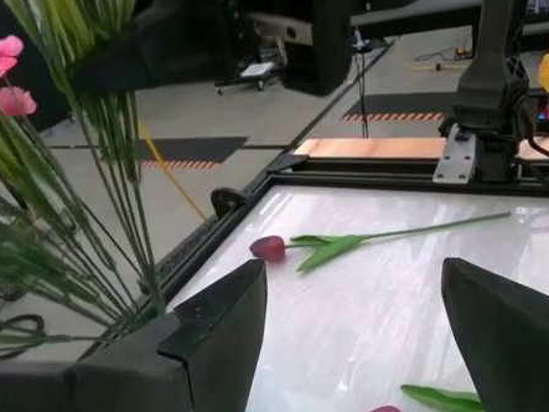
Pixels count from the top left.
### What is the depth value of pixel (185, 163)?
(A) 157.0 cm
(B) 329.7 cm
(B)

### Distance of pixel (366, 37) from the lens?
(A) 63.1 cm
(B) 112.3 cm
(B)

### Which of the two, pixel (402, 333) or pixel (159, 343), is further from the camera?
(A) pixel (402, 333)
(B) pixel (159, 343)
(A)

### Say whether pixel (488, 129) is located less than 40 cm from the camera that shot this.
(A) Yes
(B) No
(B)

### Of pixel (435, 8) and pixel (398, 94), which has the smaller depth?
(A) pixel (435, 8)
(B) pixel (398, 94)
(A)

